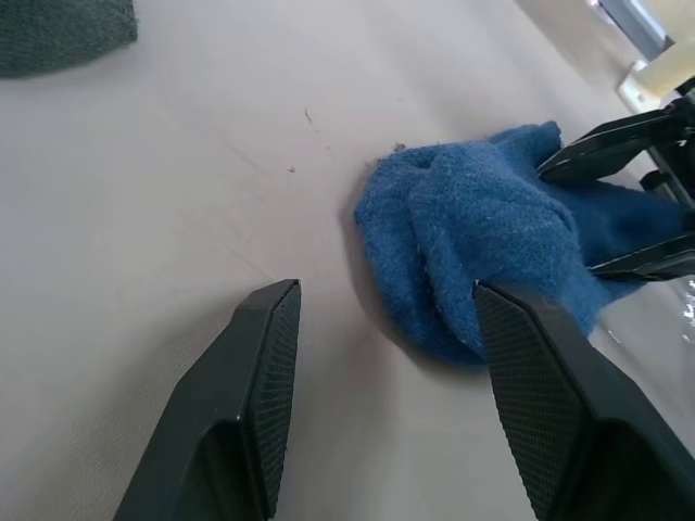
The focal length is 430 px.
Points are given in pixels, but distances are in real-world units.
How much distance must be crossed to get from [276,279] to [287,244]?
1.2 centimetres

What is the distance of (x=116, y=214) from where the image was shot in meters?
0.097

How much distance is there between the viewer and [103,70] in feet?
0.362

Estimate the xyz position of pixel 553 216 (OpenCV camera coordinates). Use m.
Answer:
(0.060, -0.013, 0.124)

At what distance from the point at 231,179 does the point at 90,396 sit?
0.064 m

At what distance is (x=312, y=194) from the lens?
0.420 feet

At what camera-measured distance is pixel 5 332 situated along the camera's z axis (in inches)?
2.99

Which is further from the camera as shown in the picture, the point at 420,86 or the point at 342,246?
the point at 420,86

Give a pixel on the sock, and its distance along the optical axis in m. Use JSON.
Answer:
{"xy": [479, 233], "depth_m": 0.120}

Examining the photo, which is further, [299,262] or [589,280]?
[589,280]

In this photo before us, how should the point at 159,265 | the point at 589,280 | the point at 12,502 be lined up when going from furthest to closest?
1. the point at 589,280
2. the point at 159,265
3. the point at 12,502

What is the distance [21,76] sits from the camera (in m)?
0.098

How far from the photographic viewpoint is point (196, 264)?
0.328 ft

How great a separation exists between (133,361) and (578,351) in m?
0.081

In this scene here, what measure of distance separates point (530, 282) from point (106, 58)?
130mm

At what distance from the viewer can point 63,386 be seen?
7.7 centimetres

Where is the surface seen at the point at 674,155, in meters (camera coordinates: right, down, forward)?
(0.154, -0.049, 0.197)

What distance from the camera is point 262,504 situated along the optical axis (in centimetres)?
6.7
